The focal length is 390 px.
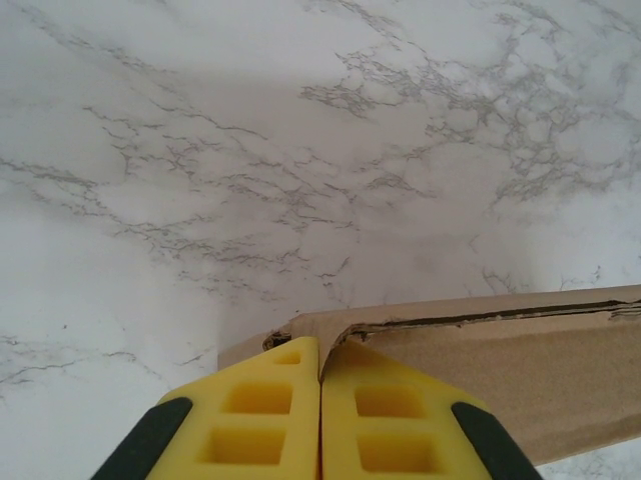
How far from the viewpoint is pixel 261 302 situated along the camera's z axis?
270 mm

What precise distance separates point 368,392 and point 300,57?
308 mm

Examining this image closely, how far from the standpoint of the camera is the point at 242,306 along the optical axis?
266mm

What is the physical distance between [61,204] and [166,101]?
0.099 meters

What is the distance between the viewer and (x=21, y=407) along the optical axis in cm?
21.5

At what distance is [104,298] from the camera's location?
0.784ft

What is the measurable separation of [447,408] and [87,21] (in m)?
0.328

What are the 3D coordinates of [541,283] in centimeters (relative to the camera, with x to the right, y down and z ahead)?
(20.4, 4.2, 35.7)

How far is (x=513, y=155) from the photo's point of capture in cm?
37.9

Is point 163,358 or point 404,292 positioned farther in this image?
point 404,292

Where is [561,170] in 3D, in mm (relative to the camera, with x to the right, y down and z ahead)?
(248, -70, 398)

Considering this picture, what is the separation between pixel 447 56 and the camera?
0.377 metres

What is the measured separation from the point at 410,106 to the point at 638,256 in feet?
0.976

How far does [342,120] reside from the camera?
12.68 inches

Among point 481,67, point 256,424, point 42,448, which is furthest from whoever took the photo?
point 481,67

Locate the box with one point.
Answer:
(501, 371)

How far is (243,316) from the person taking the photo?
26.4cm

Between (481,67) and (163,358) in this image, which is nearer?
(163,358)
